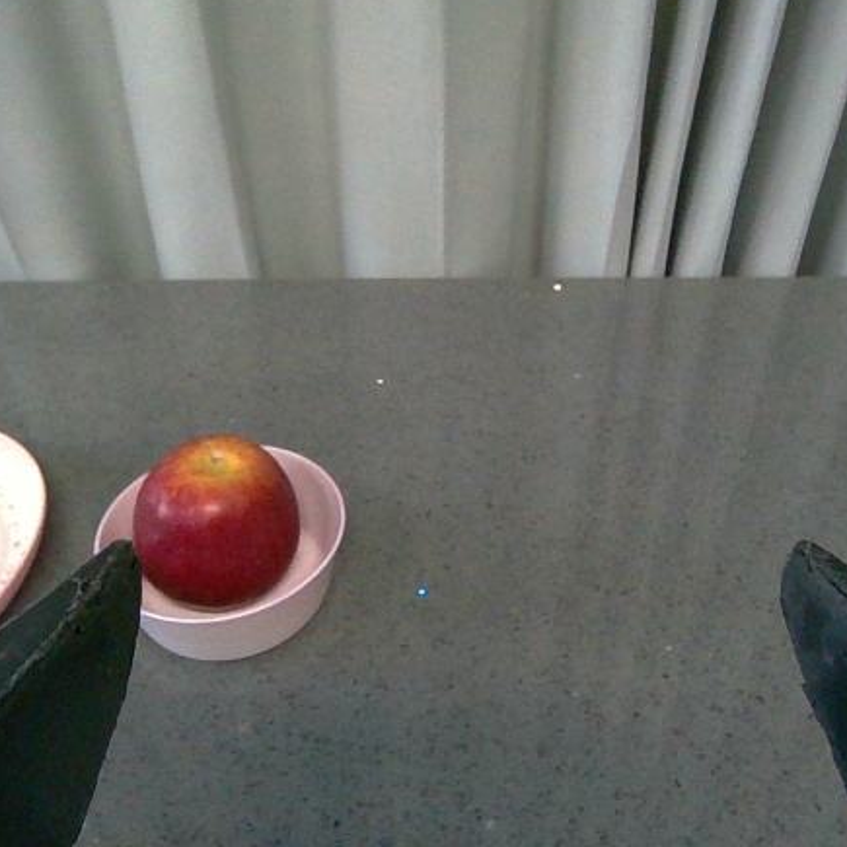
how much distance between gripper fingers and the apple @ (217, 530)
26.1 cm
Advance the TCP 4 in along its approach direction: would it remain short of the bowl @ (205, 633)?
Yes
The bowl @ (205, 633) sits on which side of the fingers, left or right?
Left
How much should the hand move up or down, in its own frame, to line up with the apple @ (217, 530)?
Down: 15.6 cm
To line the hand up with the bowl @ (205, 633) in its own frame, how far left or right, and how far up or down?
Left: 9.4 cm; down: 19.7 cm
